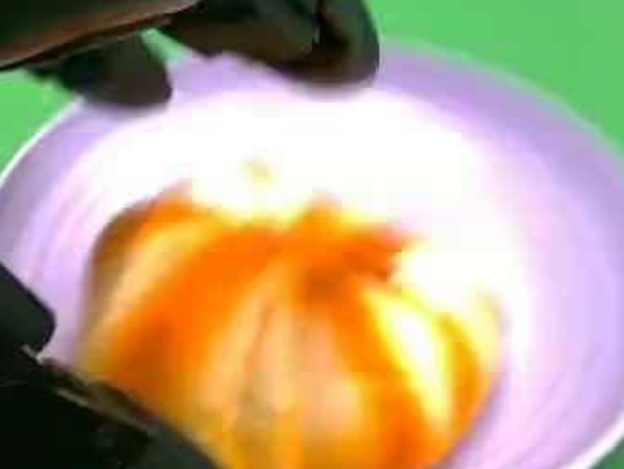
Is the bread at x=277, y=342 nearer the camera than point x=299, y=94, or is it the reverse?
The bread at x=277, y=342 is nearer.
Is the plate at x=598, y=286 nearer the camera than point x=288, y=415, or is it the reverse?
Point x=288, y=415 is nearer.
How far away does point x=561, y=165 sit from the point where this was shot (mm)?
I'd say 258 millimeters.
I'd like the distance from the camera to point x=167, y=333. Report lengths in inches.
6.2 inches.
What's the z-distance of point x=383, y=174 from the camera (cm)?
Maybe 26.7 centimeters.
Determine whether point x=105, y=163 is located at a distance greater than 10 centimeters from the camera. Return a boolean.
true
